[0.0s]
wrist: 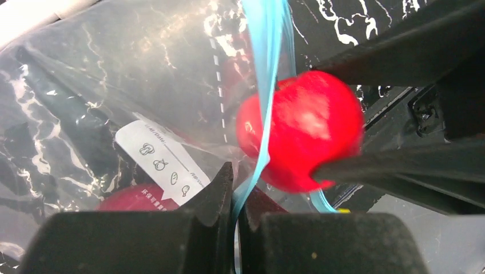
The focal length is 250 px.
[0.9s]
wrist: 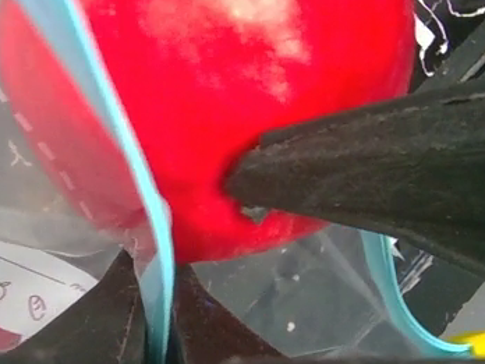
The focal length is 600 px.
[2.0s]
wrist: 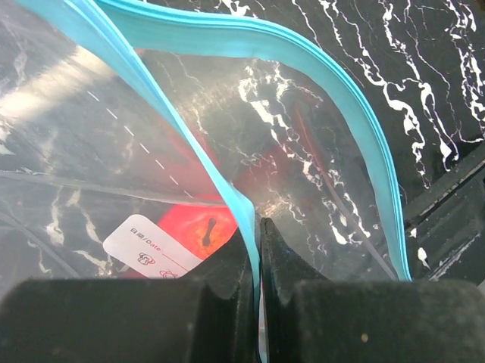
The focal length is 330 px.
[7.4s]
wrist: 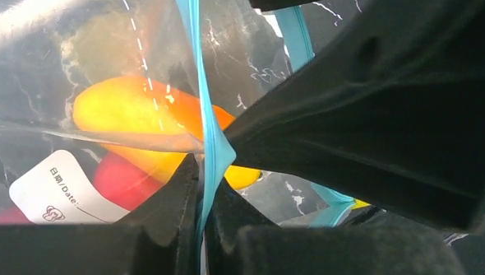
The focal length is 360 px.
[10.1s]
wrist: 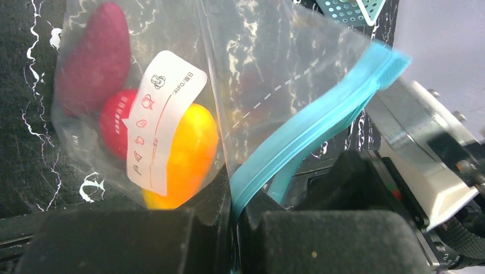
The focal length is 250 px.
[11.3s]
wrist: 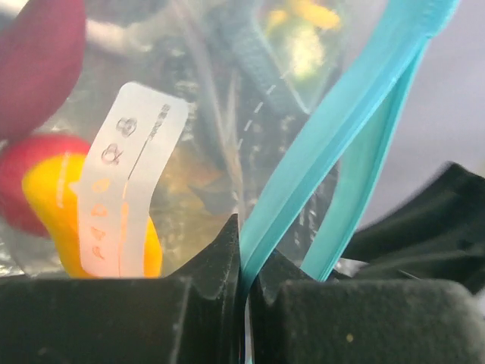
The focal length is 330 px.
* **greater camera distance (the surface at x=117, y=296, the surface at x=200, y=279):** surface at x=200, y=279
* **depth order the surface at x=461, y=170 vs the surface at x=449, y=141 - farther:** surface at x=449, y=141
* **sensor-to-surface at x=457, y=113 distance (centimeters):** 73.9
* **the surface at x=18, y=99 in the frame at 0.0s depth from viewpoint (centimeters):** 21.6
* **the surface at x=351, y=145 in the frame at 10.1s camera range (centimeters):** 62.7
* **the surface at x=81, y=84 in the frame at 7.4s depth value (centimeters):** 28.0
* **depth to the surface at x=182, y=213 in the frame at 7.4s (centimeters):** 8.5
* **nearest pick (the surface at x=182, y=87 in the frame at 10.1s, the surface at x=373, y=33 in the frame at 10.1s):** surface at x=182, y=87 in the frame at 10.1s
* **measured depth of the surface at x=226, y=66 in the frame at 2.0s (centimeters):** 32.4
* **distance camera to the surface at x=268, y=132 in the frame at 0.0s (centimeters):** 12.2
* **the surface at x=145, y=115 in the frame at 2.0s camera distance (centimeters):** 29.8
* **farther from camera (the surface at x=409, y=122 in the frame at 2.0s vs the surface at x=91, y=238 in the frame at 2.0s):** surface at x=409, y=122 in the frame at 2.0s
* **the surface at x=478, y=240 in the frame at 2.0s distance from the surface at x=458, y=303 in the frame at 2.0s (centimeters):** 46.6
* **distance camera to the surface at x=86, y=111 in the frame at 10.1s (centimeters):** 26.2
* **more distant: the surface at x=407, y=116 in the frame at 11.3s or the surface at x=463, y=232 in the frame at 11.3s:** surface at x=407, y=116 in the frame at 11.3s
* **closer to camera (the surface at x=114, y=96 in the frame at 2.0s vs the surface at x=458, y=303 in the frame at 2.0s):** surface at x=458, y=303 in the frame at 2.0s
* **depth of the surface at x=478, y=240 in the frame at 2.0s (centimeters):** 39.6
